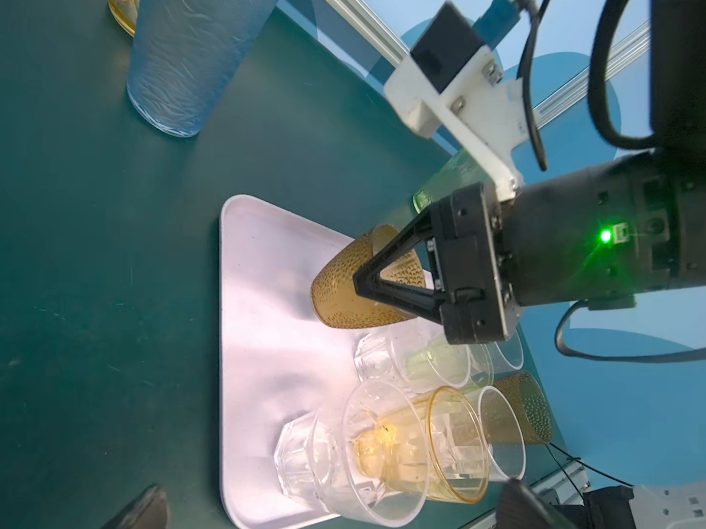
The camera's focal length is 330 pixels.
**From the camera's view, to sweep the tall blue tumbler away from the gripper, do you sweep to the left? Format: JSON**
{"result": "yes"}

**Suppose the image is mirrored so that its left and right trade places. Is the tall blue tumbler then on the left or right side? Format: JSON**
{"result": "right"}

